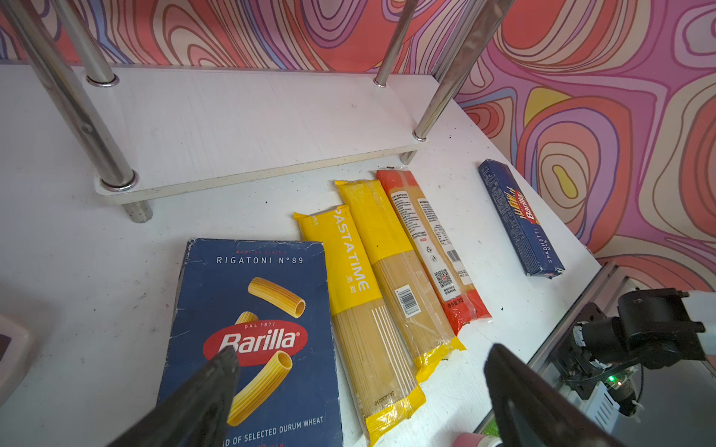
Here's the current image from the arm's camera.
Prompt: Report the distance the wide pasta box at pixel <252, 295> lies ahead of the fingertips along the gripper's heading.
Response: The wide pasta box at pixel <252, 295> is 132 mm ahead.

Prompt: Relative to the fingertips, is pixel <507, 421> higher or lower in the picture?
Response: In the picture, pixel <507, 421> appears lower than the fingertips.

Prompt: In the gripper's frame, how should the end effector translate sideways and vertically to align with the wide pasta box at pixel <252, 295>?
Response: The in-plane displacement from the gripper axis to the wide pasta box at pixel <252, 295> amounts to 106 mm left and 88 mm down.

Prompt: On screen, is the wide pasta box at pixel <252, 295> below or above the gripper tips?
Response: The wide pasta box at pixel <252, 295> appears above the gripper tips in the picture.

